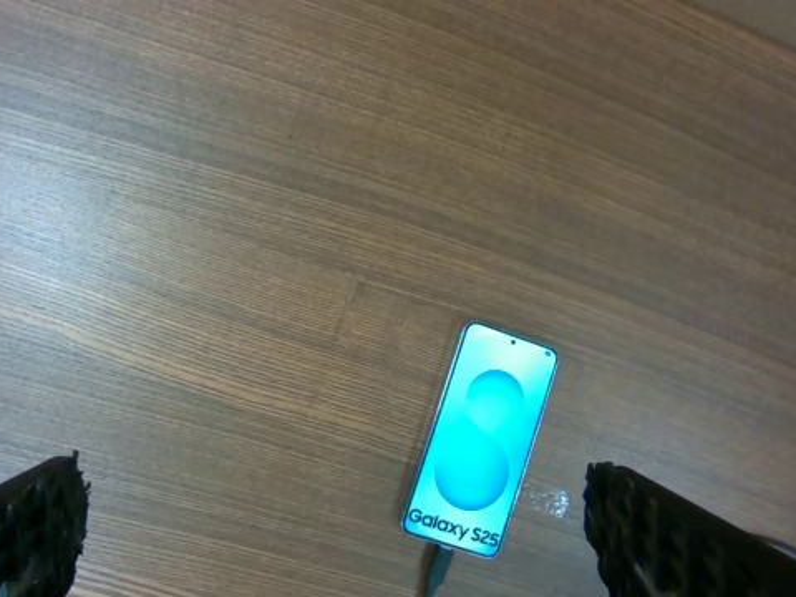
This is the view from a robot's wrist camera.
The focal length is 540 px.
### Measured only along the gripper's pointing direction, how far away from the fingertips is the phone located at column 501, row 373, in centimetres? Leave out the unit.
23.2

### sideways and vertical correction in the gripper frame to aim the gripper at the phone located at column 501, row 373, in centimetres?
right: 10.5, down: 13.2

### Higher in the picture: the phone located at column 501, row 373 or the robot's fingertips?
the phone located at column 501, row 373

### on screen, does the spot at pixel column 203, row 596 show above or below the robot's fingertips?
below

